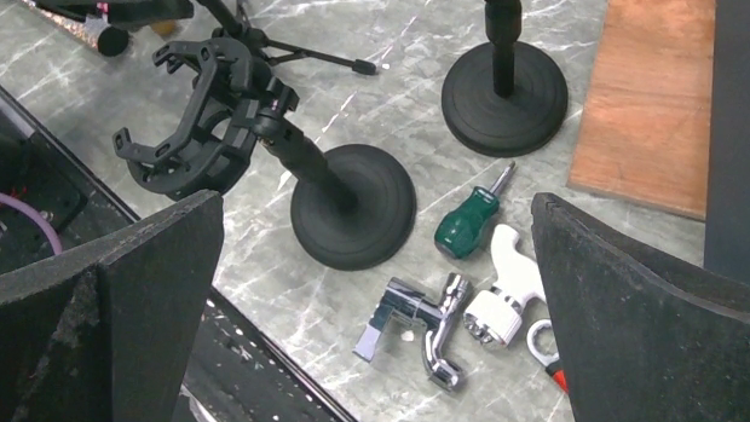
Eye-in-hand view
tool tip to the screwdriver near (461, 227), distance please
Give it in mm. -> 269mm.
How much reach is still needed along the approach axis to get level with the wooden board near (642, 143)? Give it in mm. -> 185mm.
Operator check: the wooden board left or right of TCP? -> Right.
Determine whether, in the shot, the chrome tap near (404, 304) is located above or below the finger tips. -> Below.
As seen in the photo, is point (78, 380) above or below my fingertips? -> Below.
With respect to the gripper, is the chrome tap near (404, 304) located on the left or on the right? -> Right.
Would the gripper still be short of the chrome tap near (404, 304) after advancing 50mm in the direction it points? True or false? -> True.
